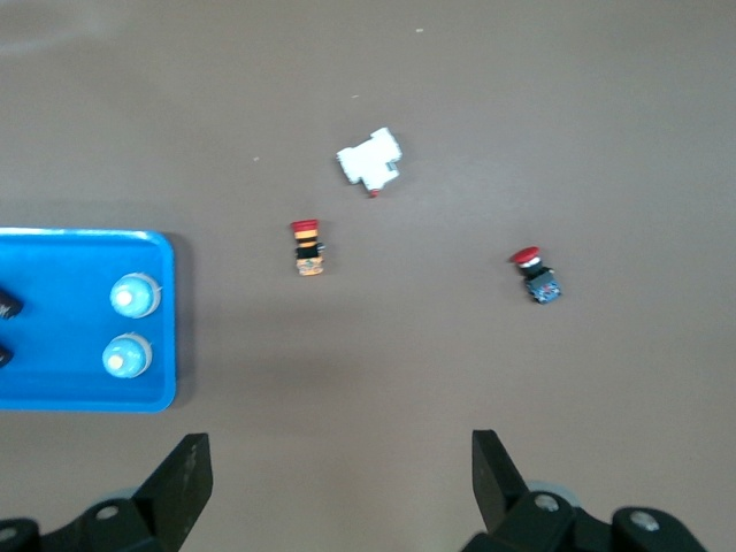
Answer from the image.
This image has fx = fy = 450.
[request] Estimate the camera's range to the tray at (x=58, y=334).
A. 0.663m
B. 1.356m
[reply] A
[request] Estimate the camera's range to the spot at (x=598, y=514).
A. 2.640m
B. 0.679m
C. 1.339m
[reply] B
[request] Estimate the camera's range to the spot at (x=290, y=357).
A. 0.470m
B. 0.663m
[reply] B
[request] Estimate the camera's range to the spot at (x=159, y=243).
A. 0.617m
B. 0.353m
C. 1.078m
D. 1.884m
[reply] A
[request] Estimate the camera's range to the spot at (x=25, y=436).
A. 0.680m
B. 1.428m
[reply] A
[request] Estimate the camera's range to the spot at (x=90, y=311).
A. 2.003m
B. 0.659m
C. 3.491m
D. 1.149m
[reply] B
